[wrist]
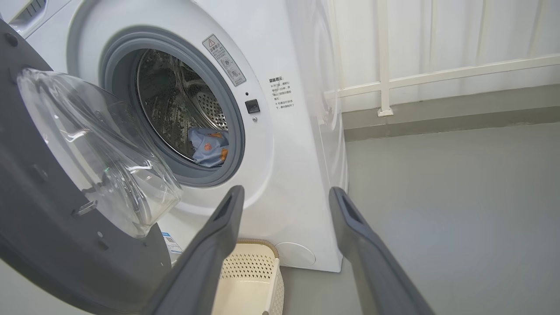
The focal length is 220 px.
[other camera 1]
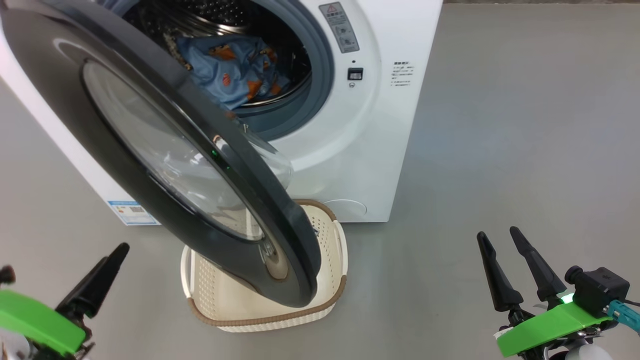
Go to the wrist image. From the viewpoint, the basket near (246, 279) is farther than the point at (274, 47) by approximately 28.1 cm.
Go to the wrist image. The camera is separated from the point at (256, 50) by 28.5 cm.
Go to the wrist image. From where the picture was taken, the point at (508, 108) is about 80.8 cm away.
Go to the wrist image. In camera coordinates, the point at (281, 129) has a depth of 33.6 cm.
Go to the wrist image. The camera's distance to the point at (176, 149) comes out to 55.6 cm.
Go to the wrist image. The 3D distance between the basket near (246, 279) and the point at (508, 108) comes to 115.2 cm.
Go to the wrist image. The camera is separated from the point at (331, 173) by 43.7 cm.
